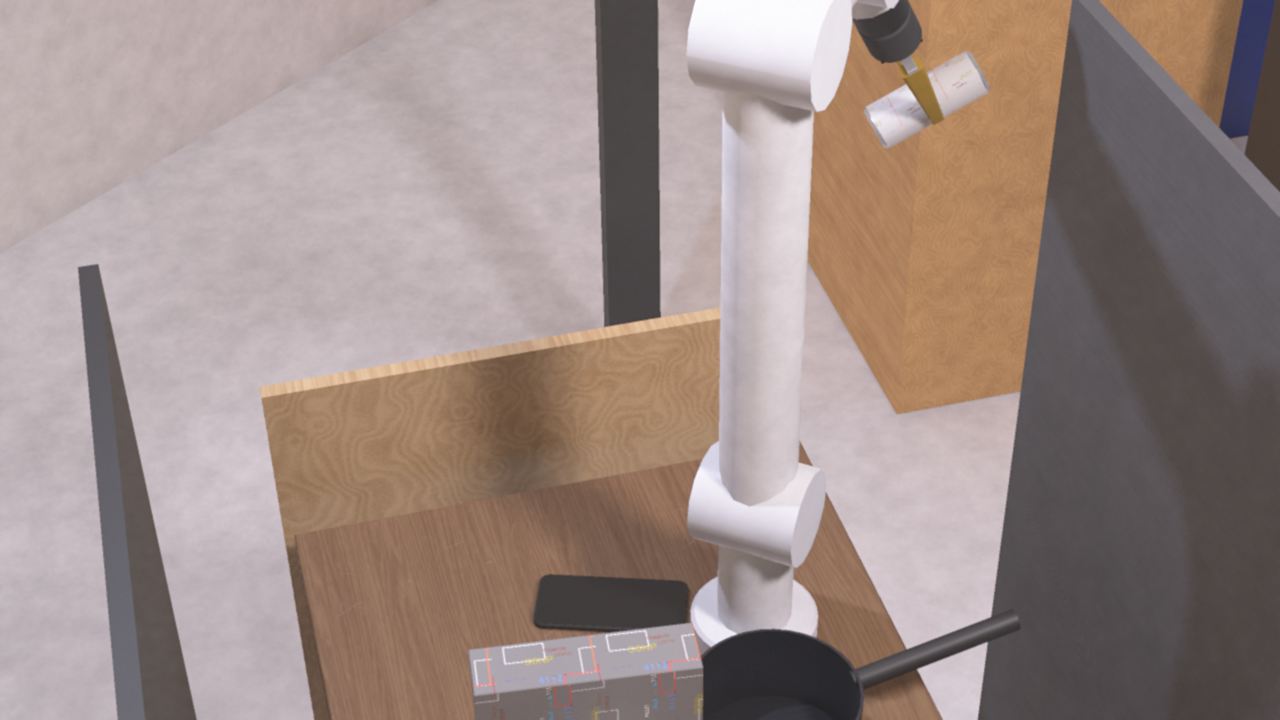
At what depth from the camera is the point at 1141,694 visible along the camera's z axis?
7.394ft

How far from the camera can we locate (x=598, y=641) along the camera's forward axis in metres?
1.75

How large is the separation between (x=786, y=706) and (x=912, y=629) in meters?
1.32

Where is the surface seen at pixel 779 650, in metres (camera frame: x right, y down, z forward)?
(0.138, 0.288, 2.024)

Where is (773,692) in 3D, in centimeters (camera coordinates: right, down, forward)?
(13.5, 33.6, 206.0)

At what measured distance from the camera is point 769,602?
205.8cm

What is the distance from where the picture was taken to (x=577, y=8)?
5.01 m

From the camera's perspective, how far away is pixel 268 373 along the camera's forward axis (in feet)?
12.75

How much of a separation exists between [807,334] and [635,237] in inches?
24.41

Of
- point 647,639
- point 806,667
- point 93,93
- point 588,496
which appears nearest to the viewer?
point 647,639

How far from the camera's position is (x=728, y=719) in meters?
2.04

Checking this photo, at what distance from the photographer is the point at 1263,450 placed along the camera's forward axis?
1891mm

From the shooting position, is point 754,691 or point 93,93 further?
point 93,93

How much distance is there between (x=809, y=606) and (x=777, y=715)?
0.13 metres

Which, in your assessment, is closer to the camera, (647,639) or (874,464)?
(647,639)

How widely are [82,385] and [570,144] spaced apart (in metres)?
1.23

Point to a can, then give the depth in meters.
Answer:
[948, 91], 2.244 meters

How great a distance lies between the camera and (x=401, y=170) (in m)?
4.45
